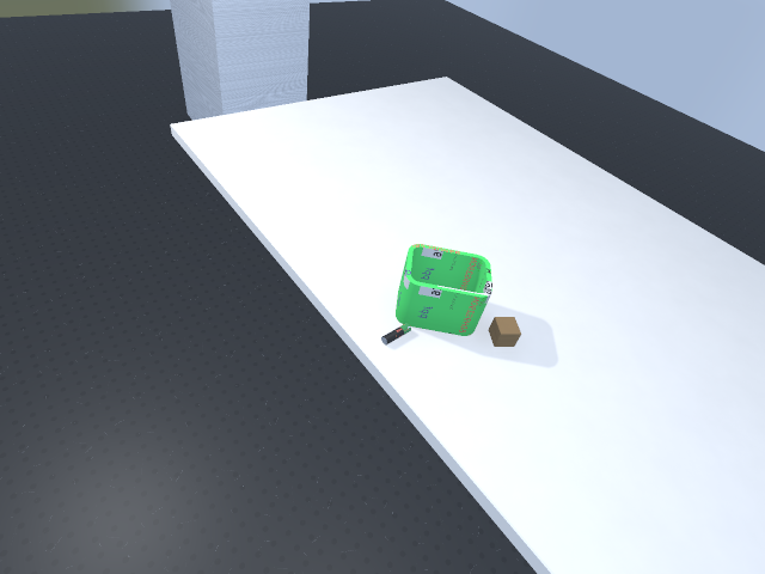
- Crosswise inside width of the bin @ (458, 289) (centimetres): 8.1 cm
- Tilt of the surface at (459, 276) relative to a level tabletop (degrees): 90 deg
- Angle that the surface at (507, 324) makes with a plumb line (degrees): 90 deg
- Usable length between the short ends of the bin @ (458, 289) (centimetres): 11.8 cm
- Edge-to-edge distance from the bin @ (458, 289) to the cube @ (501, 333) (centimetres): 2.2 cm
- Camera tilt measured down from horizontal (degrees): 45 deg
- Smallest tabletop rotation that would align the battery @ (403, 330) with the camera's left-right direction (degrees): 40 deg
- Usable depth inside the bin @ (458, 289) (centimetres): 8.5 cm
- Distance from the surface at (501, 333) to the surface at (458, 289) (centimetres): 10.3 cm
